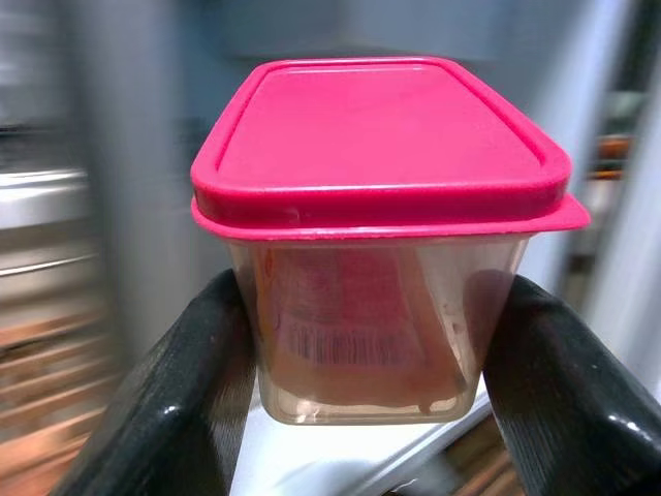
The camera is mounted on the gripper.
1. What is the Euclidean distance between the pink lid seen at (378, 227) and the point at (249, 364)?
4.5 centimeters
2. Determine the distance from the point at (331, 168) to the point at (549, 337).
4.4 centimeters
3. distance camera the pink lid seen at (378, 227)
6.3 centimeters
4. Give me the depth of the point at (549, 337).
6.7 centimeters
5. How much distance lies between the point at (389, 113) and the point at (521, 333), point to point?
5.4 centimeters
